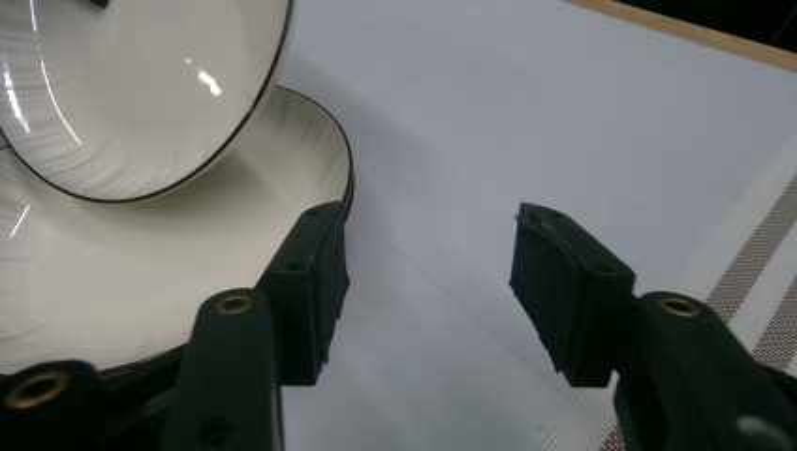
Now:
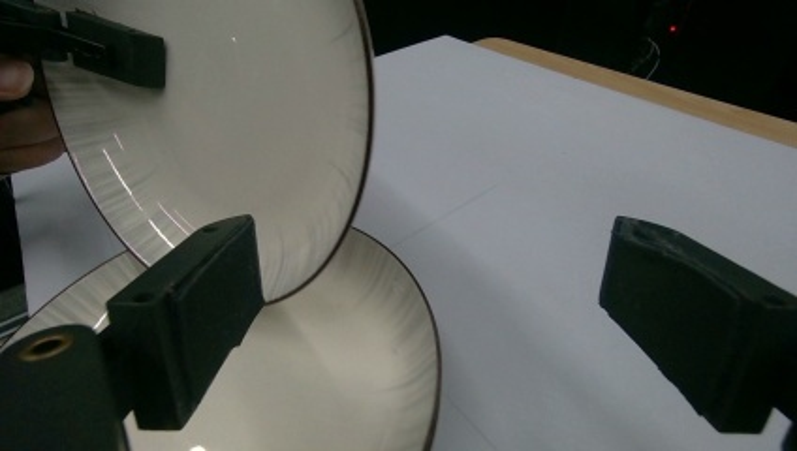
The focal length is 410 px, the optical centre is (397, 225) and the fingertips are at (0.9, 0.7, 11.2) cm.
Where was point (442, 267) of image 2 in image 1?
[374, 135]
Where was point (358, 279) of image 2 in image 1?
[293, 131]
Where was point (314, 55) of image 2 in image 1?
out of view
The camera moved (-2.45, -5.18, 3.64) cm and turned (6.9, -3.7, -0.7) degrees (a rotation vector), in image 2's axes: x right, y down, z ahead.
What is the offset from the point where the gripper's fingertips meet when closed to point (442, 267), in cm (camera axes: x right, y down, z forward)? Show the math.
Match in image 1: (374, 135)
Lens distortion: small
With the camera's turn undone = (374, 135) rotated by (-6.9, 3.7, 0.7) degrees = (401, 186)
Disparity in y = 186 − 267 = -81 px
Pixels from centre = 186 − 225 = -39 px
Depth = (focal length × move down − pixels from centre × move ahead) ÷ disparity = (410 × (-5.18) − (-39) × 3.64) ÷ (-81) = (-2123.8 − (-141.96)) ÷ (-81) = -1981.84 ÷ (-81) = 24.5 cm
Right of the camera = (x − centre x) × depth ÷ focal length = (442 − 397) × 24.5 ÷ 410 = 2.7 cm
Down from the camera = (y − centre y) × depth ÷ focal length = (267 − 225) × 24.5 ÷ 410 = 2.5 cm
Offset = (right, down, depth) − fingertips = (2.7, 2.5, 24.5) − (0.9, 0.7, 11.2) = (1.8, 1.8, 13.3) cm
Between the fingers? no
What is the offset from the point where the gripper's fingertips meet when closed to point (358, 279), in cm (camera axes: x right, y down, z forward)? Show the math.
Match in image 1: (293, 131)
Lens distortion: small
With the camera's turn undone = (293, 131) rotated by (-6.9, 3.7, 0.7) degrees = (323, 182)
Disparity in y = 182 − 279 = -97 px
Pixels from centre = 182 − 225 = -43 px
Depth = (focal length × move down − pixels from centre × move ahead) ÷ disparity = (410 × (-5.18) − (-43) × 3.64) ÷ (-97) = (-2123.8 − (-156.52)) ÷ (-97) = -1967.28 ÷ (-97) = 20.3 cm
Right of the camera = (x − centre x) × depth ÷ focal length = (358 − 397) × 20.3 ÷ 410 = -1.9 cm
Down from the camera = (y − centre y) × depth ÷ focal length = (279 − 225) × 20.3 ÷ 410 = 2.7 cm
Offset = (right, down, depth) − fingertips = (-1.9, 2.7, 20.3) − (0.9, 0.7, 11.2) = (-2.8, 2.0, 9.1) cm
Between the fingers? no
